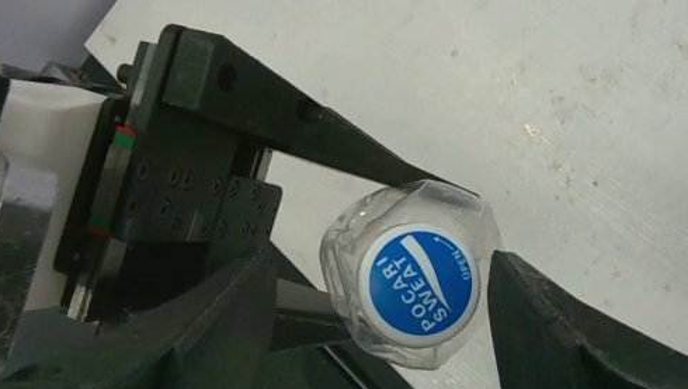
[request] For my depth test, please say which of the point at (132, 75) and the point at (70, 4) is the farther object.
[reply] The point at (70, 4).
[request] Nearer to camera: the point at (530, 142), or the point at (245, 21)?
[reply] The point at (530, 142).
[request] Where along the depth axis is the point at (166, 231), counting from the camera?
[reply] 18.7 cm.
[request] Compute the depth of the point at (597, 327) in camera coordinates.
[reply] 8.9 cm.
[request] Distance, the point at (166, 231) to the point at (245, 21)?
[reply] 48.3 cm.
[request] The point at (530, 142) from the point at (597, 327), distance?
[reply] 42.8 cm.
